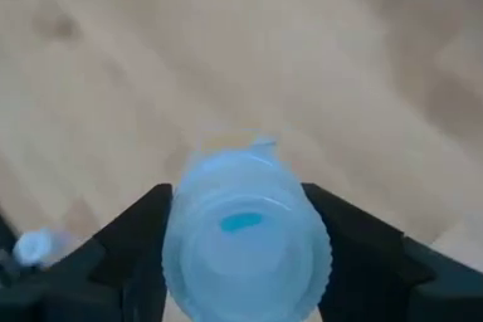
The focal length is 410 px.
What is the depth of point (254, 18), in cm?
45.4
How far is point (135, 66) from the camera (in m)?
0.485
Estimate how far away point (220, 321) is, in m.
0.079
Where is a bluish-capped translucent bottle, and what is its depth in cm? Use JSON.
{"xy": [242, 239], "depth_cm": 7.9}
